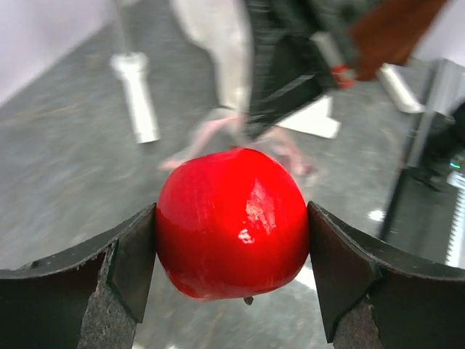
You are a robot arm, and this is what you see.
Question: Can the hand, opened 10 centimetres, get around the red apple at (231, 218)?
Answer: yes

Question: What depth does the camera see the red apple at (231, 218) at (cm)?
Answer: about 11.0 centimetres

